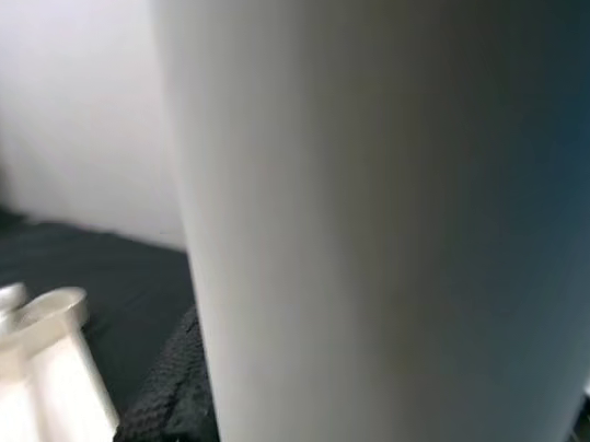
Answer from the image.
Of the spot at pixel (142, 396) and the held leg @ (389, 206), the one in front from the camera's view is the held leg @ (389, 206).
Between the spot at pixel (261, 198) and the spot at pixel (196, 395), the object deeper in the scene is the spot at pixel (196, 395).
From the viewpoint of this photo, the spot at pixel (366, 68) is 4.0 cm away.
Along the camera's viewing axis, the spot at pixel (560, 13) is 3.6 cm out.
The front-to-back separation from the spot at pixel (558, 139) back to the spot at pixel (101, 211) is 80.1 cm.
